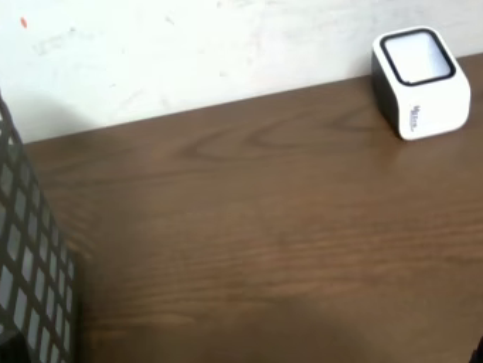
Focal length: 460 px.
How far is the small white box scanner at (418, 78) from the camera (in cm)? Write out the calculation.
True span ≈ 13.7 cm
Edge pixels: (406, 28), (433, 134)
Span in the image = √((433 − 406)² + (134 − 28)²) = 109 px
Distance from the camera = focal length × true span / span in the image = 460 × 13.7 / 109 = 57.8 cm
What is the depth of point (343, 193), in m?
0.512
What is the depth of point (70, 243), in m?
0.517
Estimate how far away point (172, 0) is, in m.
0.575
